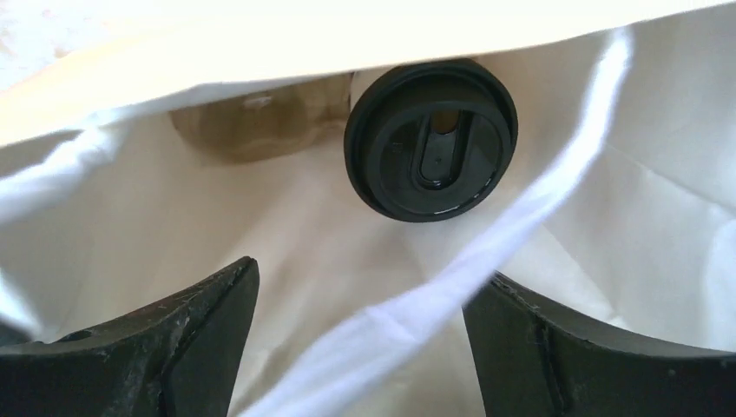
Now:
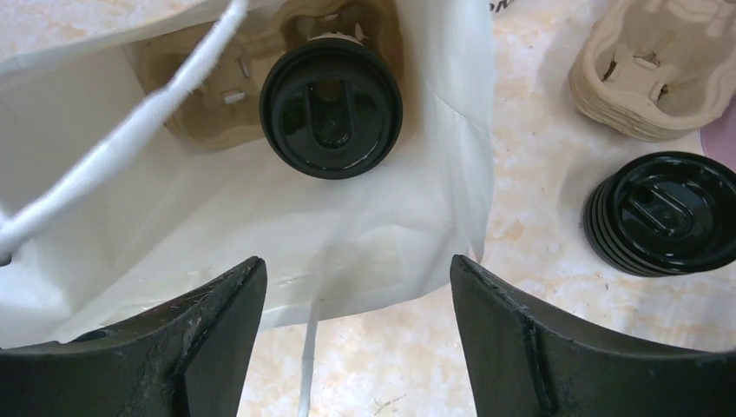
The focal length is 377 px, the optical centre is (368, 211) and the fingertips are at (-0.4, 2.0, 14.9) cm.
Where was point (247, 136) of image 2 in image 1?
[275, 150]
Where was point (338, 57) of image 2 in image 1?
[463, 82]
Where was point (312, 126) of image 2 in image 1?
[419, 165]
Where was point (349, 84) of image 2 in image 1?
[477, 117]
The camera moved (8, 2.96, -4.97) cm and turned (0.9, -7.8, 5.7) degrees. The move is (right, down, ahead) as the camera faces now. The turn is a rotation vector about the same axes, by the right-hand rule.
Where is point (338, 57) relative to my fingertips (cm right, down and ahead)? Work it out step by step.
Match in image 1: (463, 82)
Lens distortion: small
Without the rotation = (463, 82) rotated by (-0.9, 7.8, -5.7) degrees = (505, 72)
Disparity in x = 505 - 338 = 167 px
Pixels from centre = 505 - 368 = 137 px
Depth = (focal length * move right - pixels from centre * move ahead) / disparity = (377 * 8 - 137 * (-4.97)) / 167 = (3016 - (-680.89)) / 167 = 3696.89 / 167 = 22.1 cm
Right of the camera = (x - centre x) * depth / focal length = (338 - 368) * 22.1 / 377 = -1.8 cm
Down from the camera = (y - centre y) * depth / focal length = (57 - 211) * 22.1 / 377 = -9.0 cm
From the fingertips = (right, down, depth) - fingertips = (-1.8, -9.0, 22.1) - (-0.4, 2.0, 14.9) = (-1.4, -11.0, 7.2) cm
Is that point where the fingertips would close? no
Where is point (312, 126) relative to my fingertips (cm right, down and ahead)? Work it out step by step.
Match in image 1: (419, 165)
Lens distortion: small
Without the rotation = (419, 165) rotated by (-0.9, 7.8, -5.7) degrees = (468, 162)
Disparity in x = 468 - 312 = 156 px
Pixels from centre = 468 - 368 = 100 px
Depth = (focal length * move right - pixels from centre * move ahead) / disparity = (377 * 8 - 100 * (-4.97)) / 156 = (3016 - (-497)) / 156 = 3513 / 156 = 22.5 cm
Right of the camera = (x - centre x) * depth / focal length = (312 - 368) * 22.5 / 377 = -3.3 cm
Down from the camera = (y - centre y) * depth / focal length = (126 - 211) * 22.5 / 377 = -5.1 cm
From the fingertips = (right, down, depth) - fingertips = (-3.3, -5.1, 22.5) - (-0.4, 2.0, 14.9) = (-2.9, -7.1, 7.6) cm
Is that point where the fingertips would close? no
